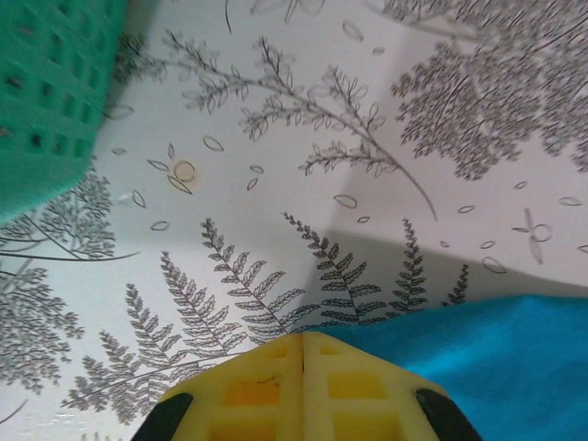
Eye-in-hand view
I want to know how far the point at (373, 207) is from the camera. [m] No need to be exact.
0.13 m

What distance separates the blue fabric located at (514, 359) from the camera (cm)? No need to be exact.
13 cm

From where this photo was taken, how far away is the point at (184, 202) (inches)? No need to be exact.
5 in

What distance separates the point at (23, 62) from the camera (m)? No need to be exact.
0.07 m

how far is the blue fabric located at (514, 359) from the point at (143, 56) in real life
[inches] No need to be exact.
7 in

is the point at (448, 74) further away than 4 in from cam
yep

